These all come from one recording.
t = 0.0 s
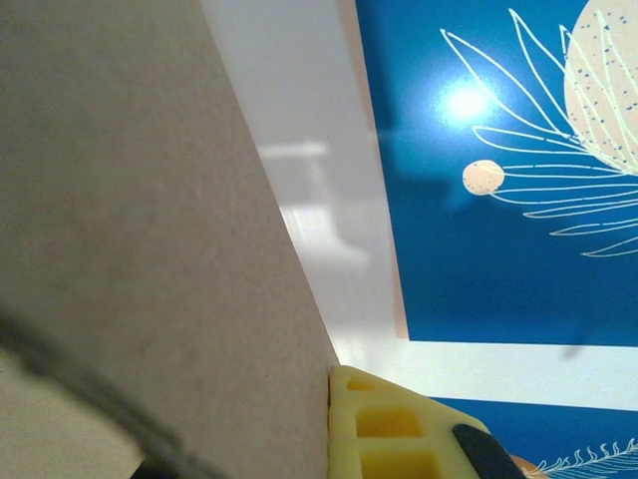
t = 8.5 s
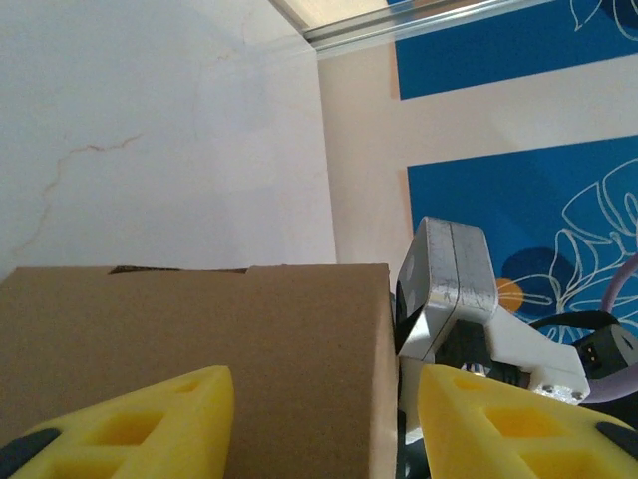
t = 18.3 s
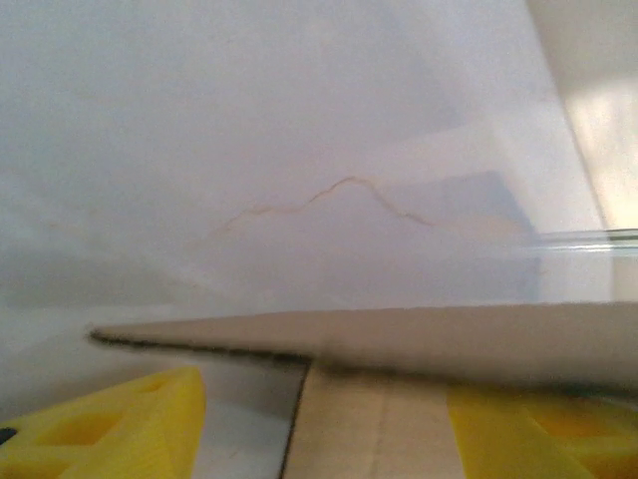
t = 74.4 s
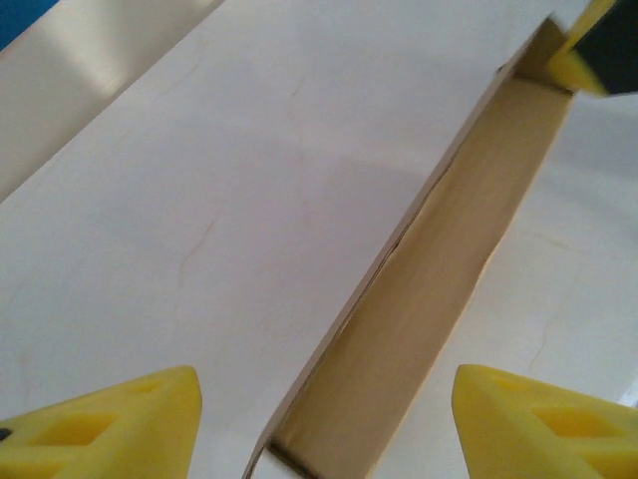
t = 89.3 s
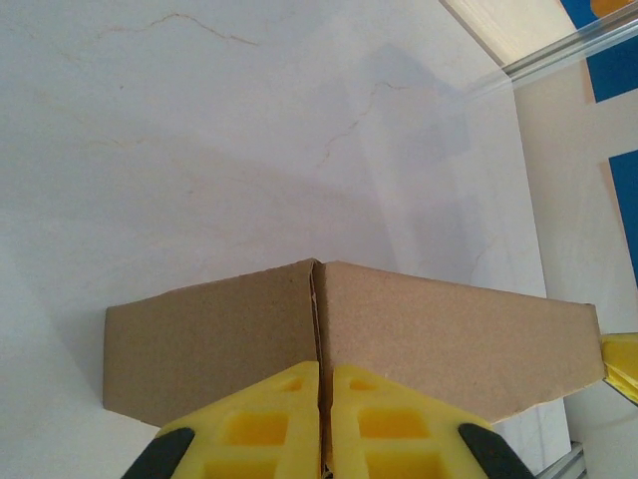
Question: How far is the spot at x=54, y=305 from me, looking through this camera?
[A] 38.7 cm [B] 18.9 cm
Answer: B

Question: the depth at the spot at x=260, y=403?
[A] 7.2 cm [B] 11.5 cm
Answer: A

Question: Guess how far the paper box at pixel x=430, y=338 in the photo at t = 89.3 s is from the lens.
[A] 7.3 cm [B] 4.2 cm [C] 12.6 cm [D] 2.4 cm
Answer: C

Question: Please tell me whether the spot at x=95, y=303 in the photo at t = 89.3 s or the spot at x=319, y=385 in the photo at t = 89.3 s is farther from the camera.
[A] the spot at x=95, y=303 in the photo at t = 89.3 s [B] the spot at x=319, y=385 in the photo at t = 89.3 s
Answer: A

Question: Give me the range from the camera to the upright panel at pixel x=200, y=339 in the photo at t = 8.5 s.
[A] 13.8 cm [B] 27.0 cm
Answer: A

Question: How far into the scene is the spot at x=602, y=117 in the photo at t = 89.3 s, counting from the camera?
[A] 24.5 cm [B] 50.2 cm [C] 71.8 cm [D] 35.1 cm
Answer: C

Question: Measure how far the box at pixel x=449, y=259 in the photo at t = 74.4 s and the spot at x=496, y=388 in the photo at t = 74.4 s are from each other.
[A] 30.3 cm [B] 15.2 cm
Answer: B

